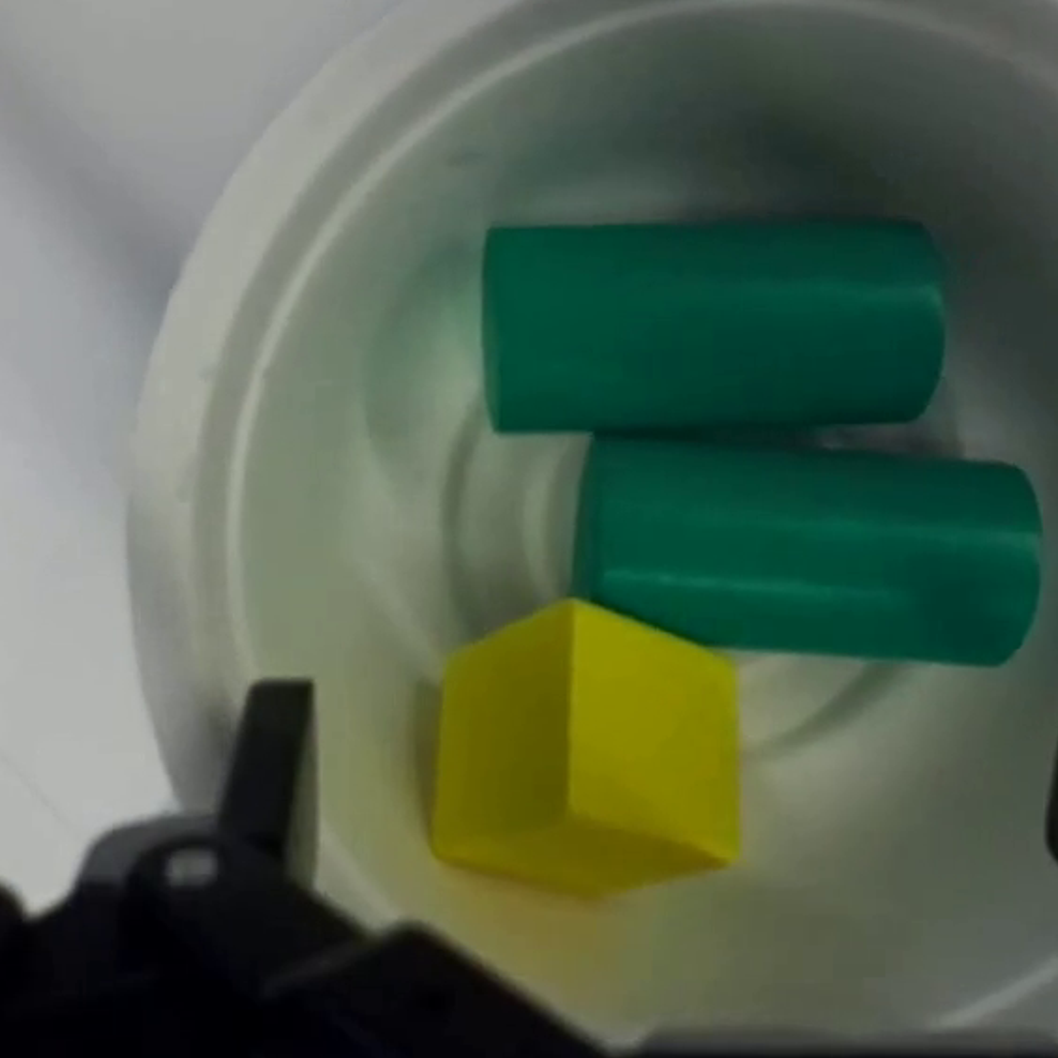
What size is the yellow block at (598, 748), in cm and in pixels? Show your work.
Real size ≈ 4.1 cm
Endpoints: (438, 748), (738, 748)
Size in the image = 738 - 438 = 300 px
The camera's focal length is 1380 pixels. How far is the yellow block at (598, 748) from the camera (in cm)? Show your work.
Depth = focal length · real size / size in the image = 1380 · 4.1 / 300 = 18.9 cm
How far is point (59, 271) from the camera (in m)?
0.215
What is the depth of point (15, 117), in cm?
21.2
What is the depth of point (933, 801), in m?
0.214
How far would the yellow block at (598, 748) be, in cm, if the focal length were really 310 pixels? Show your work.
Depth = focal length · real size / size in the image = 310 · 4.1 / 300 = 4.2 cm
